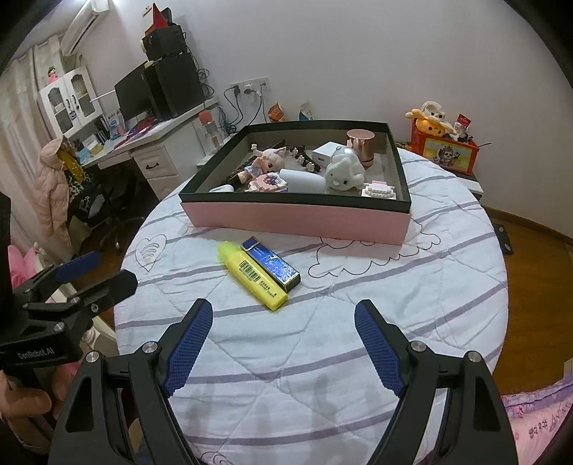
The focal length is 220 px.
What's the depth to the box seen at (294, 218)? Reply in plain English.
The camera sees the box seen at (294, 218) at a depth of 0.240 meters.
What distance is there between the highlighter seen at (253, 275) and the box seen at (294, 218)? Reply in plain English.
Measured point to point, the highlighter seen at (253, 275) and the box seen at (294, 218) are 0.076 meters apart.
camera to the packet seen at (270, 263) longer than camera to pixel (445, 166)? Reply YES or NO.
NO
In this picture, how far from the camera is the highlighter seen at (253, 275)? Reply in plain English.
The highlighter seen at (253, 275) appears at a camera distance of 0.218 meters.
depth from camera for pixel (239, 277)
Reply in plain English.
Pixel (239, 277) appears at a camera distance of 0.224 meters.
